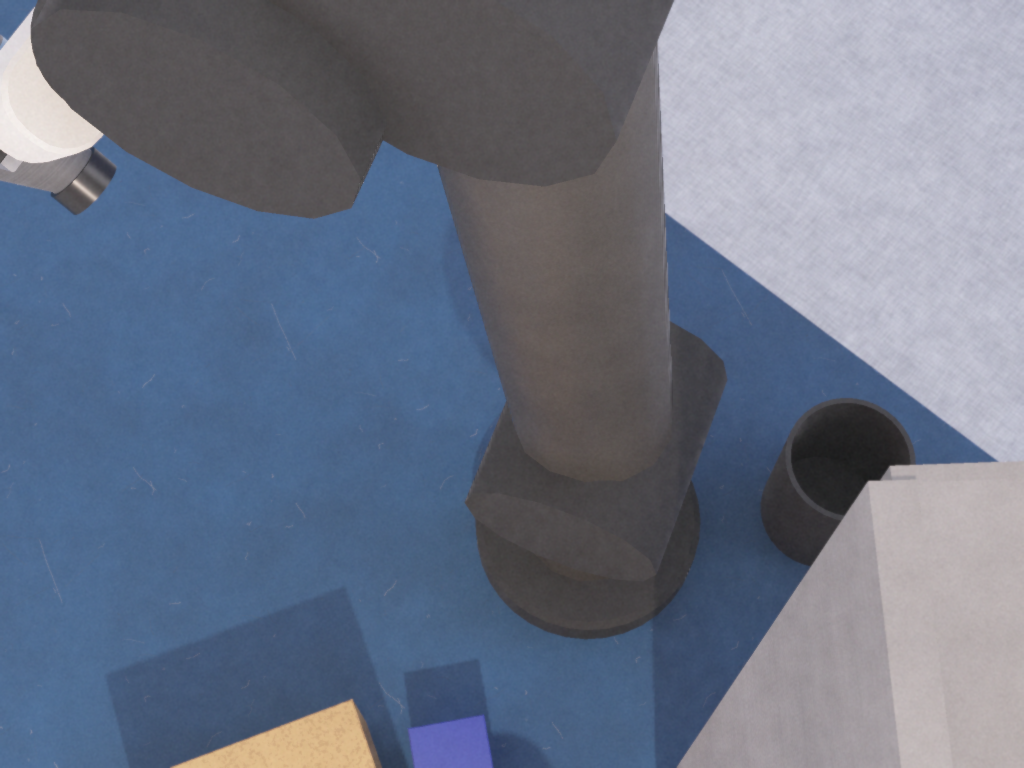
**Compute the depth of the point at (197, 290) in camera coordinates. In inches, please. No need to be exact.**
42 in

**distance camera the mug near (828, 472)
In inches, please. No need to be exact.**
40 in

**Which sits closer to the camera, the point at (525, 317) or the point at (500, 618), in this frame?**
the point at (525, 317)

**Please tell me the depth of the point at (921, 623) as seen from the camera. In inches, please. No need to be exact.**
14 in

**Would you say the point at (631, 629) or the point at (949, 39) is farther from the camera?**
the point at (949, 39)

**i need the depth for the point at (720, 427)
In inches, please. No need to be exact.**
41 in

**Estimate the true distance between the mug near (828, 472) and the point at (525, 317). In inches, please. No need to be exact.**
18 in

